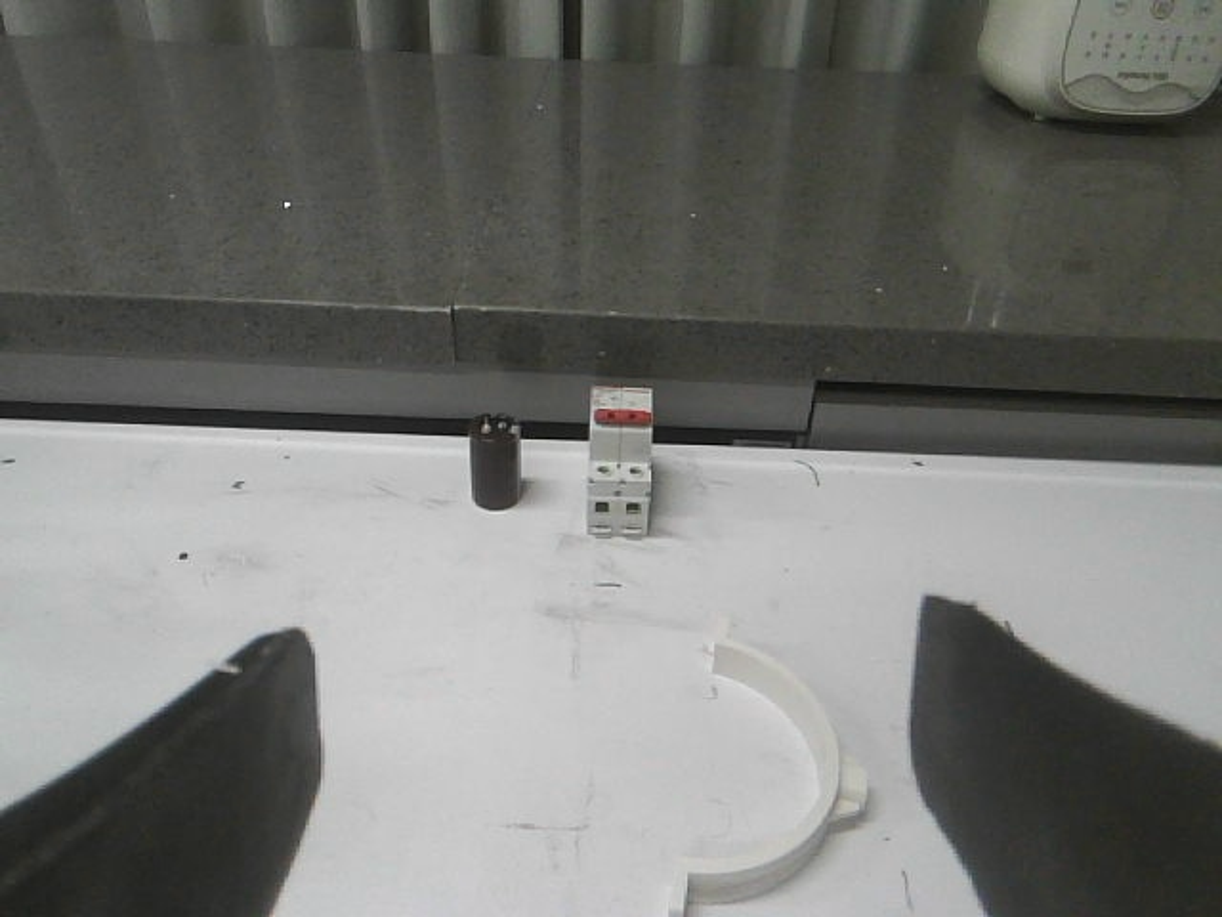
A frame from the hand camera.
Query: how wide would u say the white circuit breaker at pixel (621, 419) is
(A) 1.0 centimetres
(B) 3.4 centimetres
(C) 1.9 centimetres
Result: B
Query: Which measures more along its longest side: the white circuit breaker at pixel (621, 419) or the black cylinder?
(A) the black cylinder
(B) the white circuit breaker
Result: B
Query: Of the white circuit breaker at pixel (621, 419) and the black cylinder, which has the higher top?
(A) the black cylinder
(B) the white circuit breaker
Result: B
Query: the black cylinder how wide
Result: 2.8 centimetres.
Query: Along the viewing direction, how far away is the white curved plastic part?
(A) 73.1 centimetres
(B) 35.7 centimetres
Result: B
